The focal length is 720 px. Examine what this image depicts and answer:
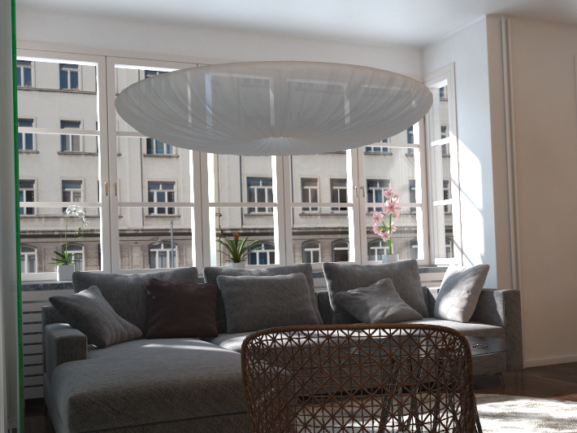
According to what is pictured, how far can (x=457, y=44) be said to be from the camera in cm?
599

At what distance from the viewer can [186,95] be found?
2837 mm

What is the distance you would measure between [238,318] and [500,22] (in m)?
3.13

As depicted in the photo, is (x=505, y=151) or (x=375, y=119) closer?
(x=375, y=119)

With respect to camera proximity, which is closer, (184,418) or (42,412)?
(184,418)

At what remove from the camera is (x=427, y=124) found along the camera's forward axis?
6426 mm

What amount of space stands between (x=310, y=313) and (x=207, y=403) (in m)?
2.02

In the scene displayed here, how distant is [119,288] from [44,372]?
2.28ft

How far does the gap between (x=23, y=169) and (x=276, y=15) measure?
57.8 meters

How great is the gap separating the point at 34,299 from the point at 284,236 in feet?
6.52

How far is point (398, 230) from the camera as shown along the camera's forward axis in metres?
54.6

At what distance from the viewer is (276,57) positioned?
599cm

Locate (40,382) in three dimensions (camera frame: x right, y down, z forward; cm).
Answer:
(-164, 110, 486)

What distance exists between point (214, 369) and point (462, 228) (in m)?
3.31

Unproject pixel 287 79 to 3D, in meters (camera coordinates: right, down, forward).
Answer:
(0.00, -0.51, 2.72)

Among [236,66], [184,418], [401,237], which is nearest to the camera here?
[236,66]

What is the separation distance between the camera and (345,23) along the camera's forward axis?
5.79 m

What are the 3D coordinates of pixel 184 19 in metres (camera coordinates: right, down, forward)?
(-0.80, -1.51, 5.66)

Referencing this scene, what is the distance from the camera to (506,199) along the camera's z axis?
5583 millimetres

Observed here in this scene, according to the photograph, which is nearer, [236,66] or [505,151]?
[236,66]

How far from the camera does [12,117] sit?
1712mm

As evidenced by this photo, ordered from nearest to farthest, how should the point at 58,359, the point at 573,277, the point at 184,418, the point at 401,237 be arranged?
the point at 184,418 < the point at 58,359 < the point at 573,277 < the point at 401,237

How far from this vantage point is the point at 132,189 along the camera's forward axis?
59.3 metres
